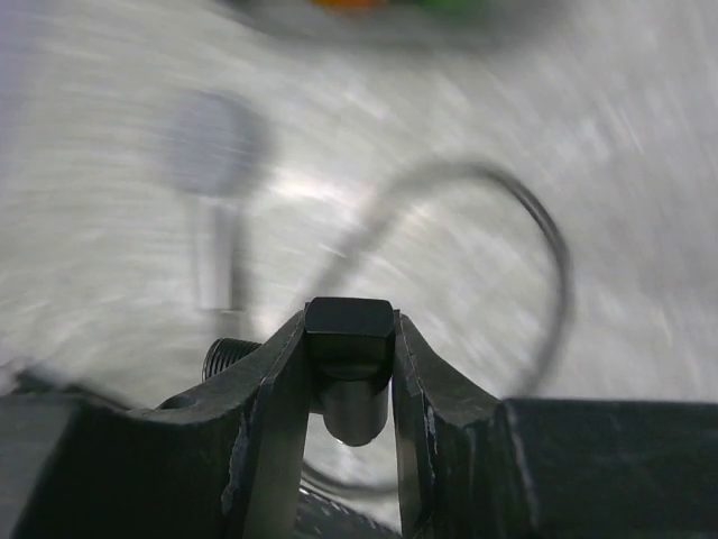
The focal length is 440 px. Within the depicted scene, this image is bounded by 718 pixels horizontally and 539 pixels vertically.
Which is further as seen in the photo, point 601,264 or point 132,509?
point 601,264

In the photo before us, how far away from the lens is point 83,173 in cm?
54.2

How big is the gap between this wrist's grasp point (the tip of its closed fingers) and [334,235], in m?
0.322

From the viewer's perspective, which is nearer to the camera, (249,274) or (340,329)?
(340,329)

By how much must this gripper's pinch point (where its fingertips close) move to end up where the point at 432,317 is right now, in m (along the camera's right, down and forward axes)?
(0.070, 0.031, 0.293)

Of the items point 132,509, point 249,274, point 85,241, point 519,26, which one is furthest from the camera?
point 85,241

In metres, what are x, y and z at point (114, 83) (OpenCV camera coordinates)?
(-0.306, -0.223, 0.530)

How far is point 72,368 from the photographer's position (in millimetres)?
549

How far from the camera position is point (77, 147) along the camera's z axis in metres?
0.544

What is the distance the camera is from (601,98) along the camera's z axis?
40.4 centimetres

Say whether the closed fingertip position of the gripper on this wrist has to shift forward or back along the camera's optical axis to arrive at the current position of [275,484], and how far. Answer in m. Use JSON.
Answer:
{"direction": "back", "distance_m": 0.067}

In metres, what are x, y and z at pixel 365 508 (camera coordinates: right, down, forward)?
(-0.002, 0.252, 0.459)

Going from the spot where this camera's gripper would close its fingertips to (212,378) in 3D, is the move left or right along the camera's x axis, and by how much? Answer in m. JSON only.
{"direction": "left", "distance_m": 0.026}

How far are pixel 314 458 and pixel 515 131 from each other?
39.3cm

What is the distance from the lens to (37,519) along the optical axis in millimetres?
29

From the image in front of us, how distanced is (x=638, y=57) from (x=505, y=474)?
48.2 centimetres

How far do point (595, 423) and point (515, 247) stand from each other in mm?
412

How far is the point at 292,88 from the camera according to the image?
1.561ft

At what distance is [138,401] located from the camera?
0.525 m

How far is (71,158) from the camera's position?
54.6 cm

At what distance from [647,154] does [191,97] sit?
0.478 meters

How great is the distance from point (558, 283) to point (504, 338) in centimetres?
7.2

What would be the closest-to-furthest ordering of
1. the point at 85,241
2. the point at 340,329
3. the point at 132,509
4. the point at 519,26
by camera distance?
1. the point at 132,509
2. the point at 340,329
3. the point at 519,26
4. the point at 85,241

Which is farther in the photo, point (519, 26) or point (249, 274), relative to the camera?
point (249, 274)

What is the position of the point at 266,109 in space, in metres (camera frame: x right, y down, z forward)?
(-0.111, -0.173, 0.483)

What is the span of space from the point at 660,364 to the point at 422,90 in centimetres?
34.2

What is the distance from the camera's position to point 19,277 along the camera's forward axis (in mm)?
567
